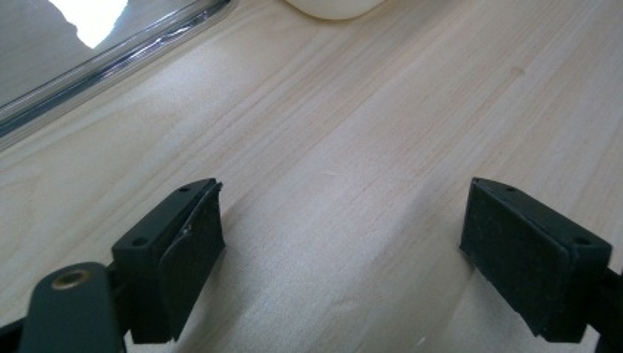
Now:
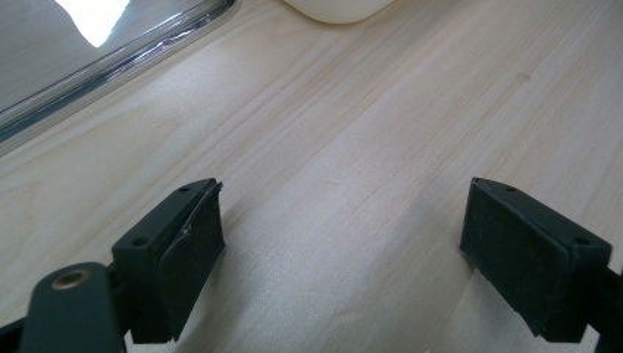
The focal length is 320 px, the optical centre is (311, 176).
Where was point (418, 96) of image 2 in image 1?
[413, 90]
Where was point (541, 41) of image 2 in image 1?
[535, 36]
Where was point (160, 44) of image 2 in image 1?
[158, 41]
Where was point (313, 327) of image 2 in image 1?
[311, 316]
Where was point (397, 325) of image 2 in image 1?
[393, 314]
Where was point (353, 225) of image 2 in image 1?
[350, 217]
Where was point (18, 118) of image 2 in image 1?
[17, 114]
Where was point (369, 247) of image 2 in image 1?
[366, 238]
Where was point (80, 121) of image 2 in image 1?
[79, 116]
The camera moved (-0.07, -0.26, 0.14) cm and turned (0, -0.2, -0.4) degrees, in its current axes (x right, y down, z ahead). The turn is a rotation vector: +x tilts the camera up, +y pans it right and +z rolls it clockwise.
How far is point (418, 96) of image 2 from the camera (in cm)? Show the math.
Match in image 1: (413, 90)
Lens distortion: small
Without the rotation = (413, 90) rotated by (0, 0.2, 0.4) degrees = (415, 91)
Parallax in y = 91 - 96 = -5 px, too small to triangulate
Estimated depth ≈ 13.5 cm
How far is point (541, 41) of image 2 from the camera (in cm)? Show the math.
Match in image 1: (535, 36)
Lens distortion: small
Without the rotation = (535, 36) rotated by (0, 0.2, 0.4) degrees = (538, 37)
Parallax in y = 37 - 41 = -4 px, too small to triangulate
Estimated depth ≈ 15.1 cm
